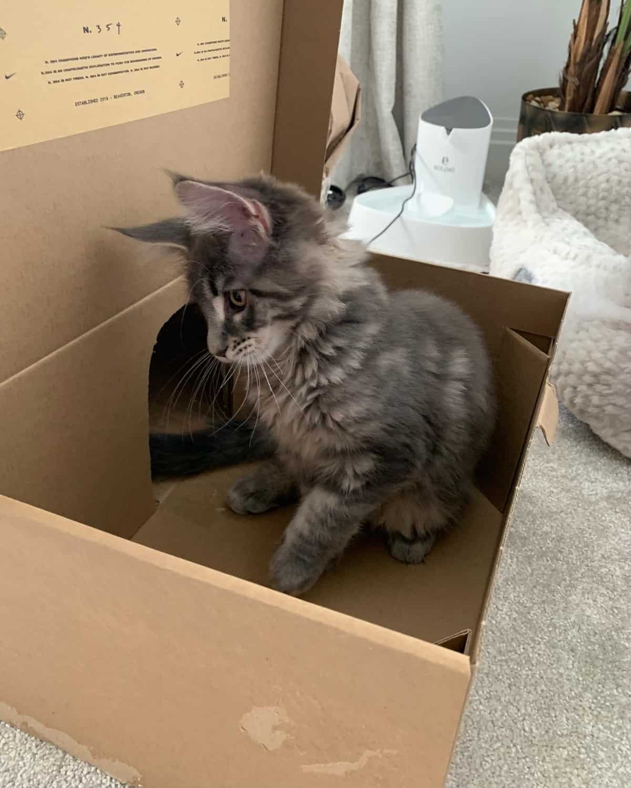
The physical width of the white pet water fountain comes out to 0.214 metres.
Between the white pet water fountain and the gray tabby kitten at (326, 378), the greater distance from the camera belongs to the white pet water fountain.
